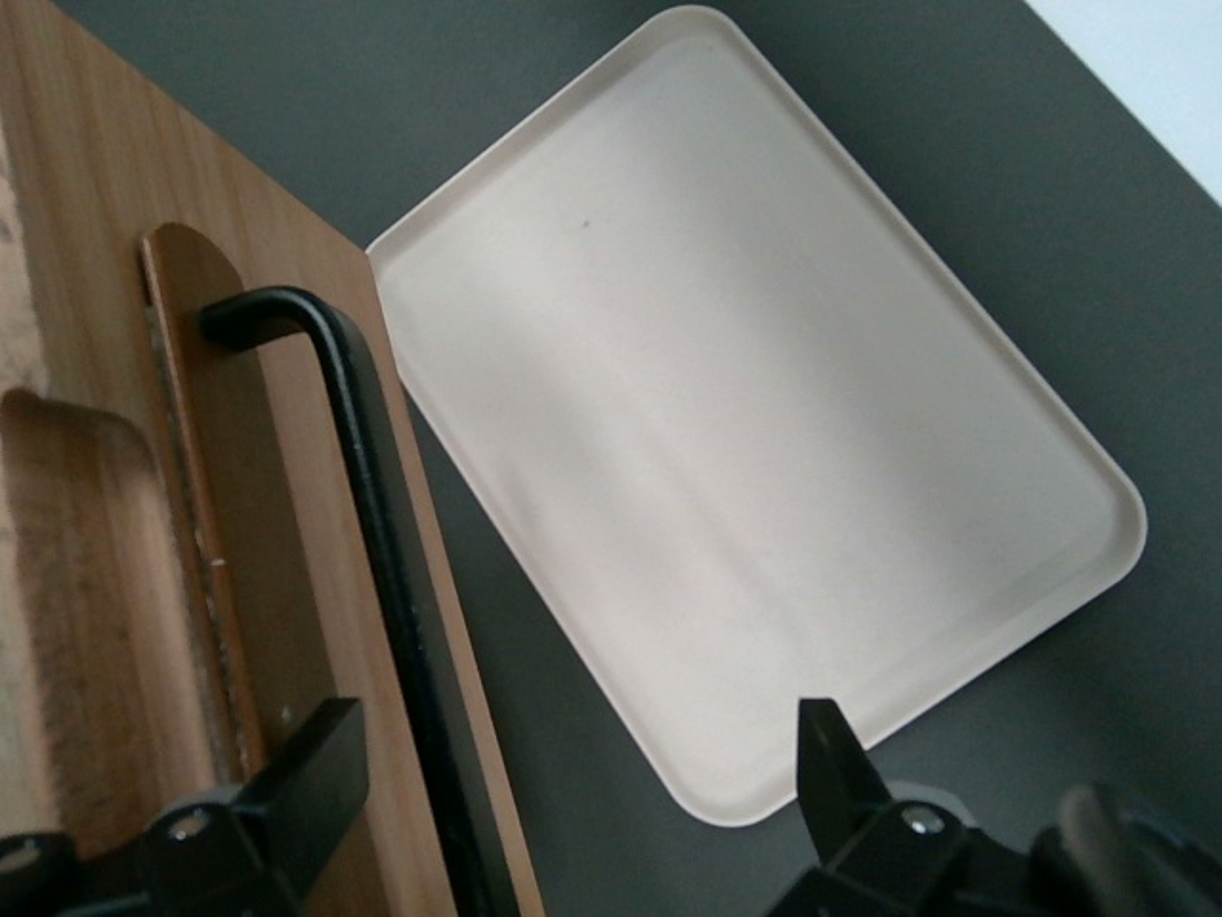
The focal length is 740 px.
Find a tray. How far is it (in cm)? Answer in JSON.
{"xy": [760, 453], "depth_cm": 39.3}
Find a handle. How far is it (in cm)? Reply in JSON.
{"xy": [270, 314], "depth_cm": 16.7}
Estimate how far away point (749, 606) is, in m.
0.385
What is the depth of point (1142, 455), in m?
0.358
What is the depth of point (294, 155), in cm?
46.6
